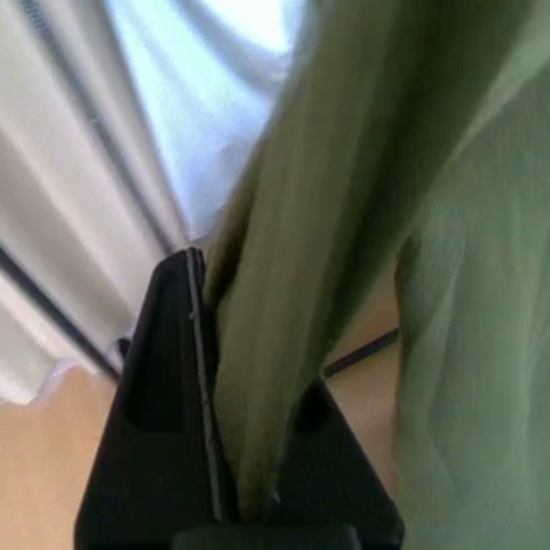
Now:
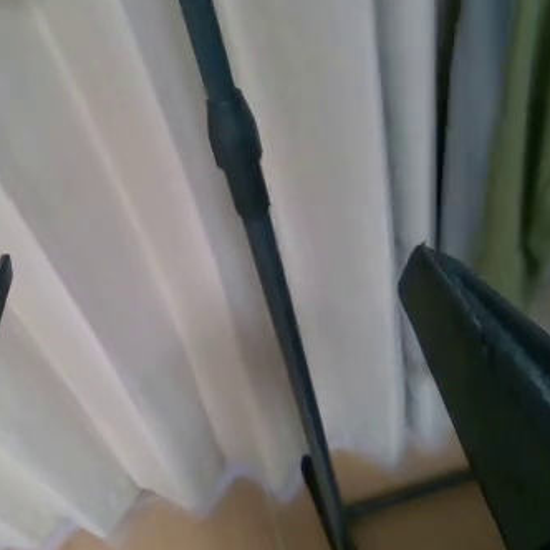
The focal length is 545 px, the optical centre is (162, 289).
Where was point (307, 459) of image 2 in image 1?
[124, 341]
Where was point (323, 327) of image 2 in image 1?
[85, 222]
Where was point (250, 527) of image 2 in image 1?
[83, 407]
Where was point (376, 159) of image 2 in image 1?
[45, 66]
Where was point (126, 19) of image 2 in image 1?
out of view
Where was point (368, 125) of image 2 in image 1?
[23, 36]
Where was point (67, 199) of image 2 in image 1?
out of view
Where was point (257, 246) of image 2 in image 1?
out of view
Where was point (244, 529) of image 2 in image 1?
[78, 410]
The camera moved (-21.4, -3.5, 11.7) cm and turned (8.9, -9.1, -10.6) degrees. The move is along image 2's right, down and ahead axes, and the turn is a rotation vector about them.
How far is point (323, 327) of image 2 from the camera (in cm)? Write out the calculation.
Same point in image 1: (85, 222)
Lens distortion: small
Without the rotation = (85, 222) rotated by (-8.9, 9.1, 10.6) degrees = (178, 302)
Shift in x = 178 - 323 = -145 px
Pixels from centre = 178 - 162 = 16 px
Depth = (focal length × move right - pixels from centre × move ahead) / shift = (545 × (-21.4) - 16 × 11.7) / (-145) = (-11663 - 187.2) / (-145) = -11850.2 / (-145) = 81.7 cm
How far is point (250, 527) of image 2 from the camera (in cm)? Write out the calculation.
Same point in image 1: (83, 407)
Lens distortion: small
Without the rotation = (83, 407) rotated by (-8.9, 9.1, 10.6) degrees = (139, 487)
Shift in x = 139 - 250 = -111 px
Pixels from centre = 139 - 162 = -23 px
Depth = (focal length × move right - pixels from centre × move ahead) / shift = (545 × (-21.4) - (-23) × 11.7) / (-111) = (-11663 - (-269.1)) / (-111) = -11393.9 / (-111) = 102.6 cm
